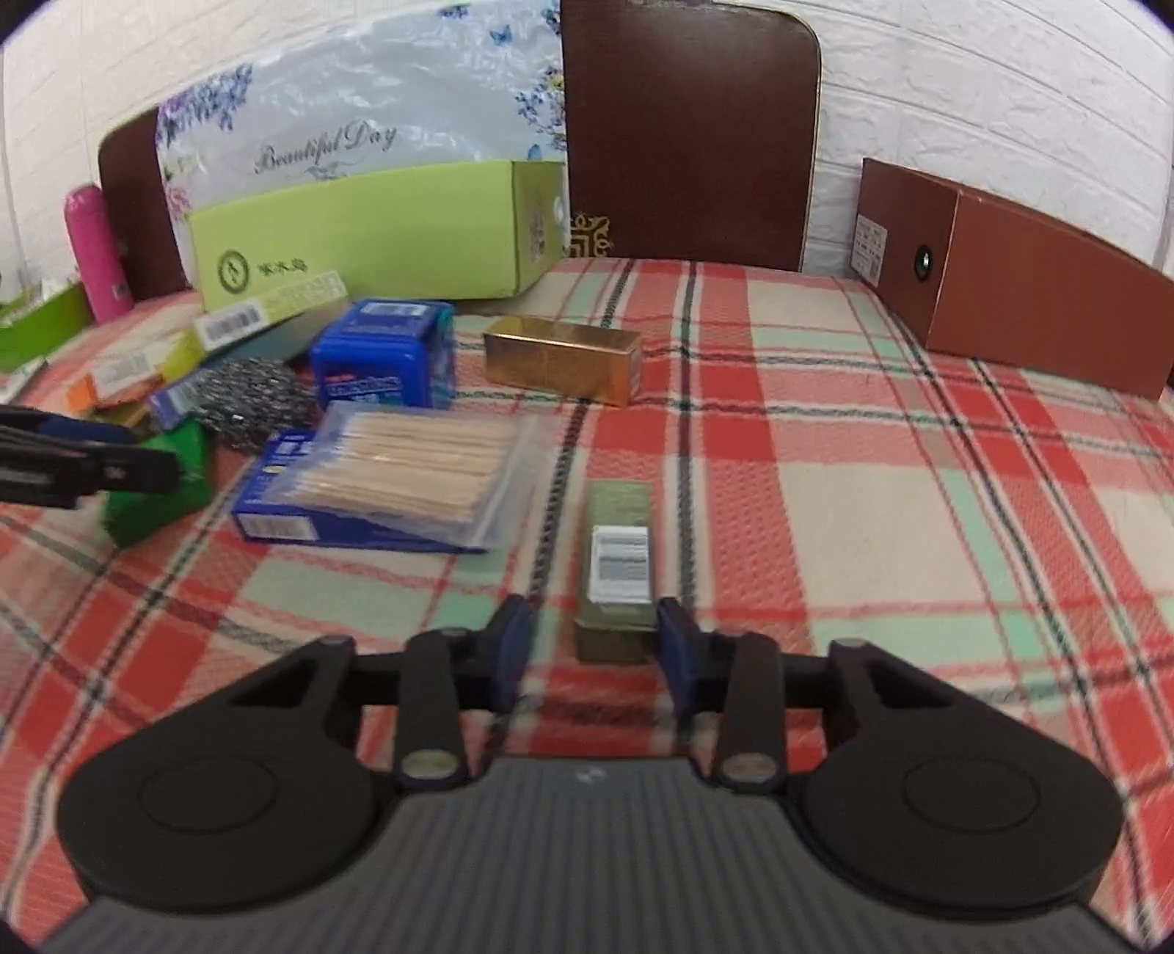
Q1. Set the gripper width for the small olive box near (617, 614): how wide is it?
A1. Around 19 millimeters.

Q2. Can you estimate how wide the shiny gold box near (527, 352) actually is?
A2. Around 35 millimeters.

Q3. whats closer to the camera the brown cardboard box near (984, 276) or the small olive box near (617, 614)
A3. The small olive box.

